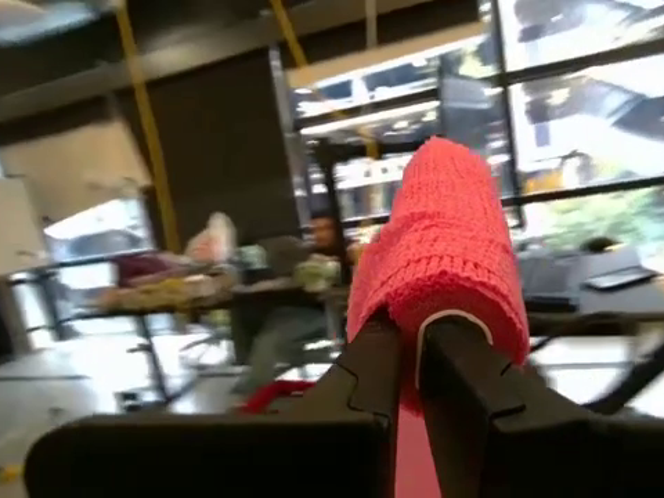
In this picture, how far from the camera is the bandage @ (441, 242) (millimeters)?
Roughly 106 millimeters

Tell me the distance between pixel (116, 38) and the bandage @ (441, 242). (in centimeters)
Roughly 454.7 centimeters

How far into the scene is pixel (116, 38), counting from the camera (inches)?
Roughly 152.5 inches

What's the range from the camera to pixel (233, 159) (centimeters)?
Roughly 372.4 centimeters

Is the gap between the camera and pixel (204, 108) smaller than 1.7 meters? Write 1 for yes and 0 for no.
0

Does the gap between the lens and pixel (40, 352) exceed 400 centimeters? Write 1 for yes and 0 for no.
1

